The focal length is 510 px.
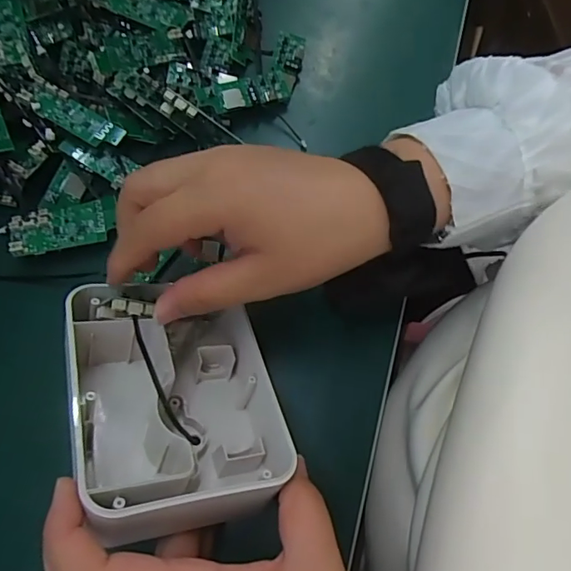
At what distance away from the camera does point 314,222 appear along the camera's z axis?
0.239 metres

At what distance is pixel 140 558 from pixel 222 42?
0.361m

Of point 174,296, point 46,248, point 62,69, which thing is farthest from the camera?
point 62,69

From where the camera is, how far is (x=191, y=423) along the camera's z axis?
0.915 feet

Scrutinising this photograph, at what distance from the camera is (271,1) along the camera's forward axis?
16.90 inches

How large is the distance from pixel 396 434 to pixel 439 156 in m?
0.179

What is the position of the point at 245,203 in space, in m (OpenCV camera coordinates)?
(-0.018, -0.038, 0.234)

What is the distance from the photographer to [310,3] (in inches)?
16.97

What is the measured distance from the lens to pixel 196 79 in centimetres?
38.5

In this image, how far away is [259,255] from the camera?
0.787 feet

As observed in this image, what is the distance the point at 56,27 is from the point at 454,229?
337mm

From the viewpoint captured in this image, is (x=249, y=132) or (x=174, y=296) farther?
(x=249, y=132)

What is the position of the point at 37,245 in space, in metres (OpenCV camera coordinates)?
(-0.163, -0.026, 0.335)

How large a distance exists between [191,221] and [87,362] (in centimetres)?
11.0

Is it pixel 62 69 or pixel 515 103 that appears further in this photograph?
pixel 62 69

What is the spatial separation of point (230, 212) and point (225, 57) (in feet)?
0.733

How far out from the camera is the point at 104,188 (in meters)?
0.366

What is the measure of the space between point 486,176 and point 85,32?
0.329m

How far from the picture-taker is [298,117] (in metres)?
0.410

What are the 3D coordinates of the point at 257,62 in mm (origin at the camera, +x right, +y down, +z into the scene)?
(-22, -180, 412)

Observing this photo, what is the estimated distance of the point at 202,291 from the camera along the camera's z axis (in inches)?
9.95

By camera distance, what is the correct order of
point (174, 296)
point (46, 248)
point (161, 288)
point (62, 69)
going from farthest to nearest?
1. point (62, 69)
2. point (46, 248)
3. point (161, 288)
4. point (174, 296)

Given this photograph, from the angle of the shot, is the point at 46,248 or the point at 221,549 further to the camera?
the point at 46,248
